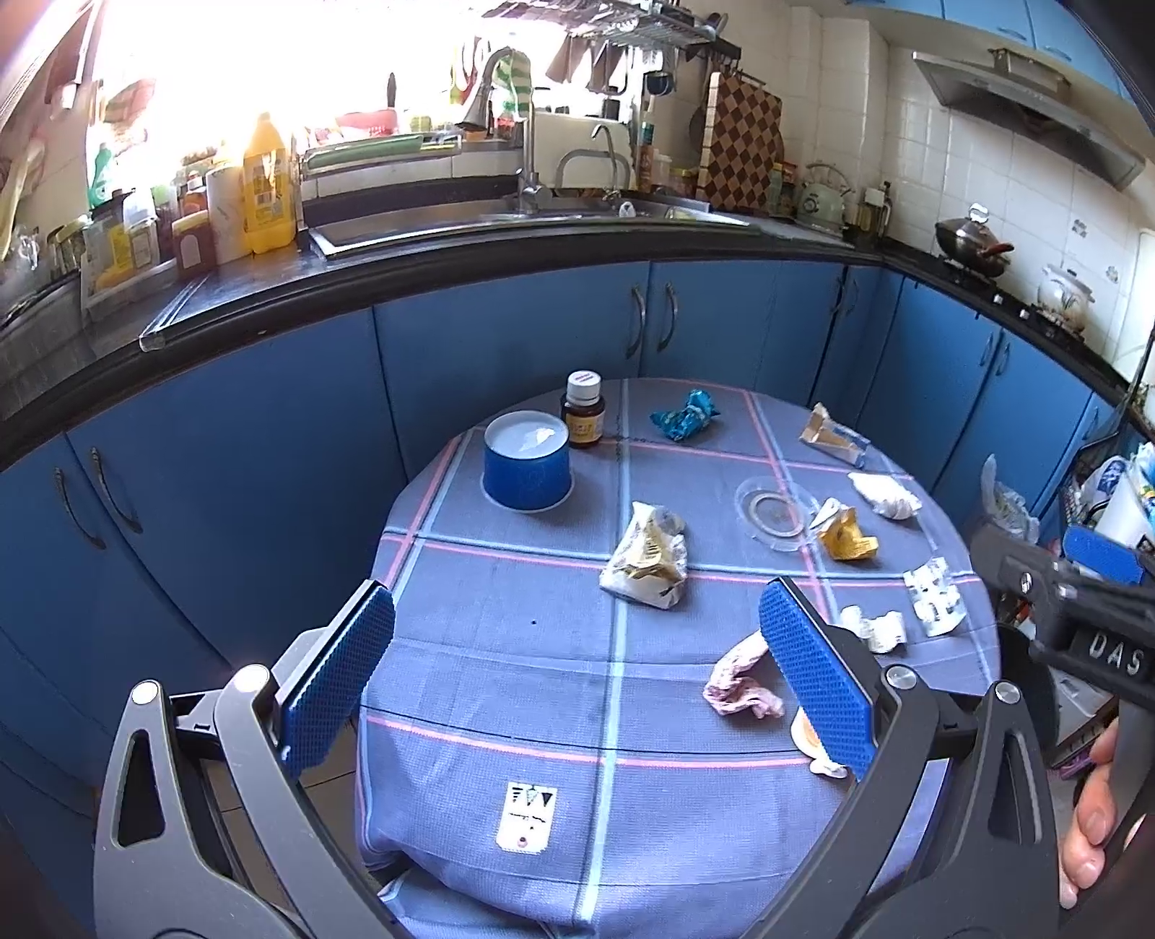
Q1. Please report the distance between the lens and the brown pill bottle. Roughly is fine.
A1. The brown pill bottle sits about 17 inches away.

Q2. Compared to 6 inches, is the blue paper cup wider?
A2. nope

Q3. How long is the brown pill bottle? Roughly is fine.
A3. Maybe 3 inches.

Q4. the depth at the blue paper cup? Roughly is fine.
A4. The camera is 14 inches from the blue paper cup.

Q5. Compared to 4 inches, is the brown pill bottle wider?
A5. nope

